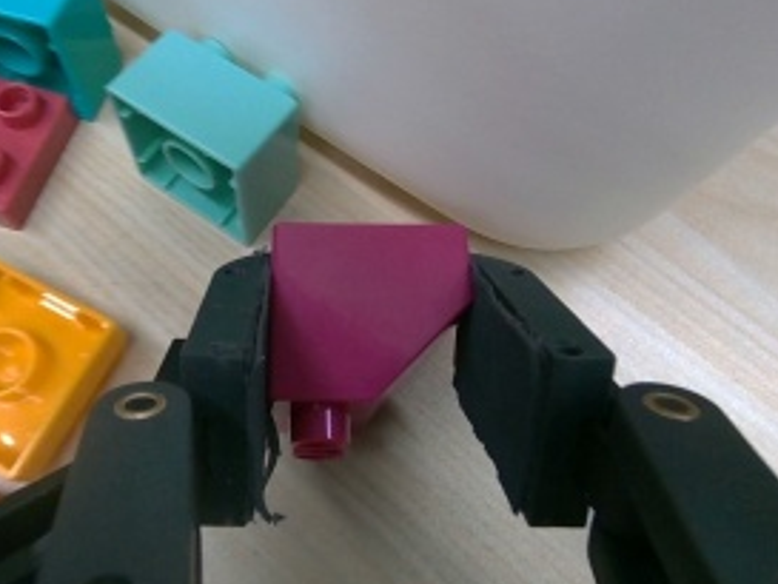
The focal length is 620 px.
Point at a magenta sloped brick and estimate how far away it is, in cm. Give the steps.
Location: (363, 311)
Edges: (367, 413), (373, 225)
Span in pixels = √((373 - 367)² + (413 - 225)²) = 188 px
True span ≈ 2.6 cm
Distance from the camera = focal length · true span / span in pixels = 620 · 2.6 / 188 = 8.6 cm
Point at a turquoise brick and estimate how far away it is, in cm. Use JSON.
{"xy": [209, 135], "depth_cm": 11.2}
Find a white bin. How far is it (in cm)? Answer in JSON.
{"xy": [505, 49], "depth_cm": 8.5}
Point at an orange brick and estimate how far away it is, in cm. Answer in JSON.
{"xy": [1, 360], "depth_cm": 11.7}
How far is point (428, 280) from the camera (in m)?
0.086
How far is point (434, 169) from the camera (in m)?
0.116
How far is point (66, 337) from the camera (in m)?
0.119
